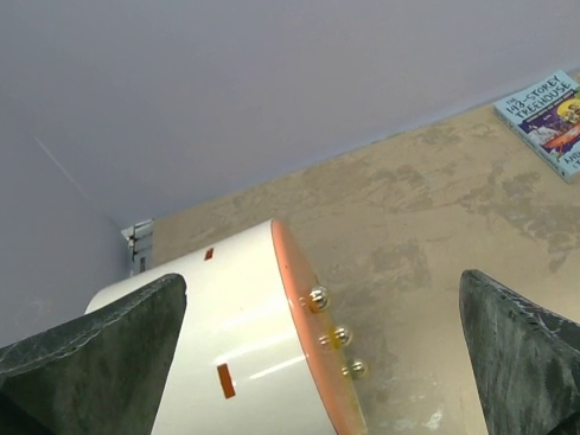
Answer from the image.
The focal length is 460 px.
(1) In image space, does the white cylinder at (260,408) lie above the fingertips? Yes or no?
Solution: no
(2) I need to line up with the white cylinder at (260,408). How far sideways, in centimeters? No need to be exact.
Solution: left 5 cm
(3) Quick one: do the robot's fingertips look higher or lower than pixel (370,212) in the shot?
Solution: lower
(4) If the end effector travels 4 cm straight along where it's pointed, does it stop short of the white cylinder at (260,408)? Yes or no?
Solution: no
